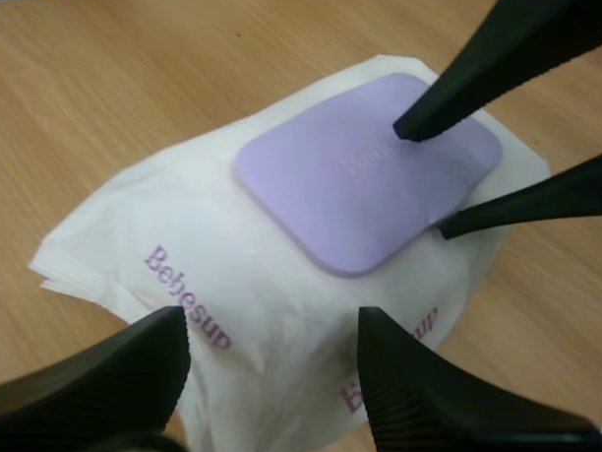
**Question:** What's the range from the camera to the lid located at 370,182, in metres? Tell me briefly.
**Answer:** From the lens, the lid located at 370,182 is about 0.147 m away.

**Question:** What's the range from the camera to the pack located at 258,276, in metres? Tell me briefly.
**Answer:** From the lens, the pack located at 258,276 is about 0.124 m away.

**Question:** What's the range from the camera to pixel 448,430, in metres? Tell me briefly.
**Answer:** From the lens, pixel 448,430 is about 0.053 m away.

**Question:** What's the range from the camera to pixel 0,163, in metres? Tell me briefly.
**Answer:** From the lens, pixel 0,163 is about 0.206 m away.

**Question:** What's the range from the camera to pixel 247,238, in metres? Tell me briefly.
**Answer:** From the lens, pixel 247,238 is about 0.128 m away.

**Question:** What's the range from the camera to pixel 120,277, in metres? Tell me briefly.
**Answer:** From the lens, pixel 120,277 is about 0.132 m away.

